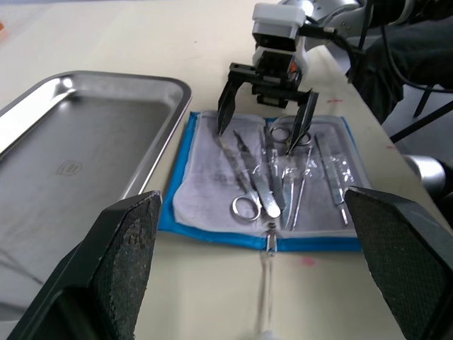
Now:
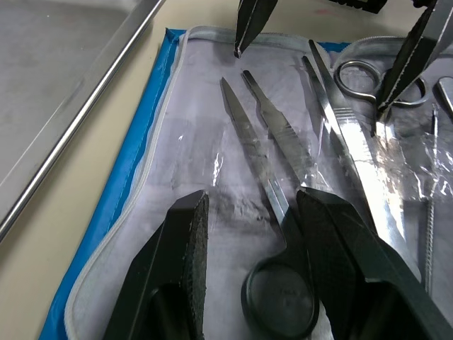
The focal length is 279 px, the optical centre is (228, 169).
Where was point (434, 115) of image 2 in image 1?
[310, 148]
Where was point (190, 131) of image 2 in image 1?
[206, 152]
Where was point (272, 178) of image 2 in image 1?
[242, 169]
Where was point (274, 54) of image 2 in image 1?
[243, 121]
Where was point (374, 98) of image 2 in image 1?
[286, 140]
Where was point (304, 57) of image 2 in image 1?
[257, 123]
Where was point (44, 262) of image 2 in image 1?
hidden
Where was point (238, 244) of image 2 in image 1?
[228, 191]
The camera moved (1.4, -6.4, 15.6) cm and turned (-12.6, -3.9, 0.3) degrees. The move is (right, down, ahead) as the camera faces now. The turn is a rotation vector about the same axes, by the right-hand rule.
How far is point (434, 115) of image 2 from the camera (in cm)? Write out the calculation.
Match in image 1: (310, 148)
Lens distortion: small
With the camera's turn undone = (310, 148) rotated by (12.6, 3.9, -0.3) degrees = (335, 82)
Disparity in x = 335 - 434 = -99 px
Pixels from centre = 335 - 228 = 107 px
Depth = (focal length * move right - pixels from centre * move ahead) / disparity = (279 * 1.4 - 107 * 15.6) / (-99) = (390.6 - 1669.2) / (-99) = -1278.6 / (-99) = 12.9 cm
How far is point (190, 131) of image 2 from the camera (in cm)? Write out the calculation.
Match in image 1: (206, 152)
Lens distortion: small
With the camera's turn undone = (206, 152) rotated by (12.6, 3.9, -0.3) degrees = (224, 89)
Disparity in y = 89 - 131 = -42 px
Pixels from centre = 89 - 169 = -80 px
Depth = (focal length * move down - pixels from centre * move ahead) / disparity = (279 * (-6.4) - (-80) * 15.6) / (-42) = (-1785.6 - (-1248)) / (-42) = -537.6 / (-42) = 12.8 cm
